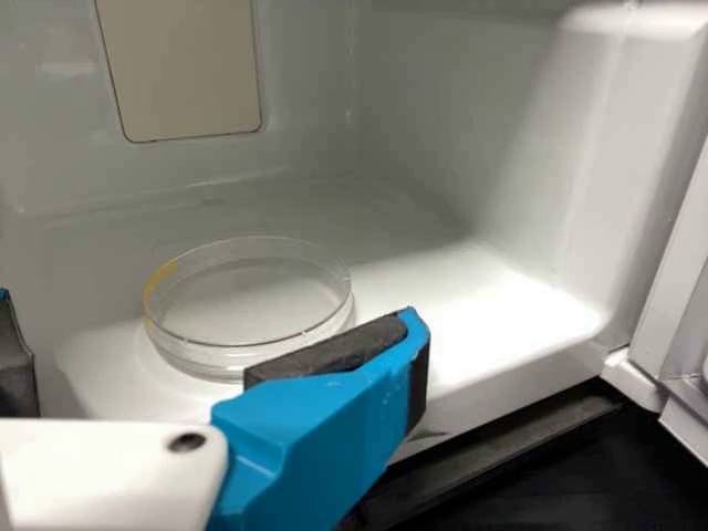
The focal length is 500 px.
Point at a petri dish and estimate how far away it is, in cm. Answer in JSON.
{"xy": [235, 303], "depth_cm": 25.7}
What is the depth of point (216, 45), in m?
0.37
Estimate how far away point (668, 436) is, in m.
0.27
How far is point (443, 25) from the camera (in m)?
0.31
